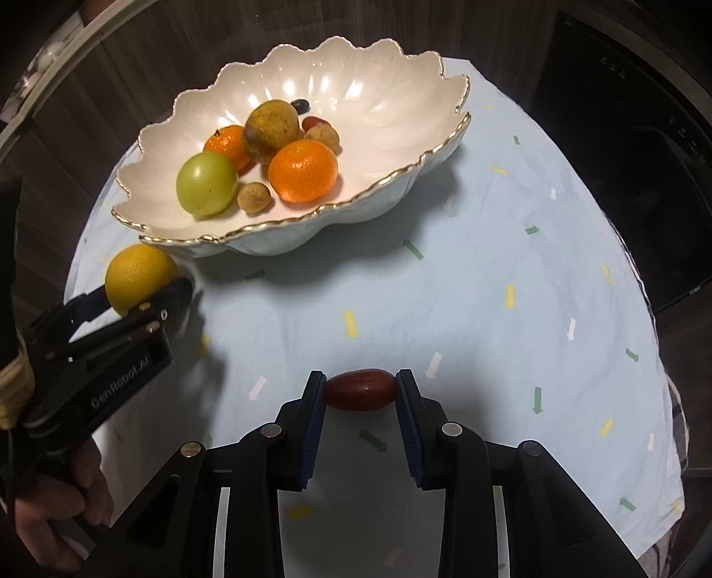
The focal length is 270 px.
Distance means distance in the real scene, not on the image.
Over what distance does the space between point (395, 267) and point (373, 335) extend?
1.71 inches

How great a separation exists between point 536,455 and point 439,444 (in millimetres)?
29

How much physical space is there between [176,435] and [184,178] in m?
0.170

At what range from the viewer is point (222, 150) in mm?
168

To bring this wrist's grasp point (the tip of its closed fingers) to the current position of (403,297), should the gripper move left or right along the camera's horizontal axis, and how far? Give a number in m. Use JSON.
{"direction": "right", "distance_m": 0.023}

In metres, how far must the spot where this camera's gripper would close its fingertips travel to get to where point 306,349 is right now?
0.038

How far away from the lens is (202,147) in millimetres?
206

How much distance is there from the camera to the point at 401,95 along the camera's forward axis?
0.621ft

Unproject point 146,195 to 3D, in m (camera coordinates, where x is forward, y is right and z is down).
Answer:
(0.153, -0.168, -0.088)

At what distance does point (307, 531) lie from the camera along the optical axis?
10.9cm

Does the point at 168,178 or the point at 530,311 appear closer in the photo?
the point at 530,311

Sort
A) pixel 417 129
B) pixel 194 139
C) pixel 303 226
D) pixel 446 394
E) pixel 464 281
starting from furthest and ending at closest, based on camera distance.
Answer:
pixel 194 139
pixel 417 129
pixel 464 281
pixel 446 394
pixel 303 226

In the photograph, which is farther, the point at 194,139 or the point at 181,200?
the point at 194,139

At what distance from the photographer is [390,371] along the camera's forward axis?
14.0cm

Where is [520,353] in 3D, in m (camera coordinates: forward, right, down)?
(0.136, 0.091, 0.026)

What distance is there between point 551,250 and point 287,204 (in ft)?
0.618

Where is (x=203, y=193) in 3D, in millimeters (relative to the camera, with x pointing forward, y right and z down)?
(149, -105, -76)

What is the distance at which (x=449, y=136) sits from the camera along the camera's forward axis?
0.114 m

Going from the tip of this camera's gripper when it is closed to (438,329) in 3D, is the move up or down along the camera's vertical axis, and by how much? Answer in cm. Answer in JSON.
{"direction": "up", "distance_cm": 2.5}

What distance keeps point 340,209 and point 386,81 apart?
194mm

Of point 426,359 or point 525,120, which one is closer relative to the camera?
point 426,359

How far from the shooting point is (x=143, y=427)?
0.133 m

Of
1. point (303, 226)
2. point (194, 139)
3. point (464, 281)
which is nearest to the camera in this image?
point (303, 226)

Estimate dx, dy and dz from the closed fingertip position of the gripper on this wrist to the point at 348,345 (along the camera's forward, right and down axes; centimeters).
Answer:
(1.7, -0.8, -1.6)

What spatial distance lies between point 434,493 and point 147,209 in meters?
0.257

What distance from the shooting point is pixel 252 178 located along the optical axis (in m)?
0.193

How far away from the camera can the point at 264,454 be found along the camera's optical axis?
6.3 centimetres
